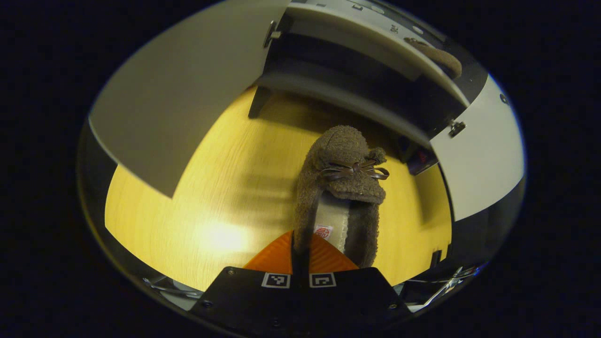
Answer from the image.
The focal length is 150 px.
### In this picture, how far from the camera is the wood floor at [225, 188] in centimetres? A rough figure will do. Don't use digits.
twenty centimetres

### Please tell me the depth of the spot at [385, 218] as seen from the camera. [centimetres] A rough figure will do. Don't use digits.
twenty-five centimetres

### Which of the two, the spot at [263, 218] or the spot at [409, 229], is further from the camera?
the spot at [409, 229]

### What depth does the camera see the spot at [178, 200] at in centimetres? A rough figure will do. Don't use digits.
seventeen centimetres

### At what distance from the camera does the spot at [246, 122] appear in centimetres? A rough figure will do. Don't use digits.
twenty-seven centimetres

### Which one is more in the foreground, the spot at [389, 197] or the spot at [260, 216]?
the spot at [260, 216]

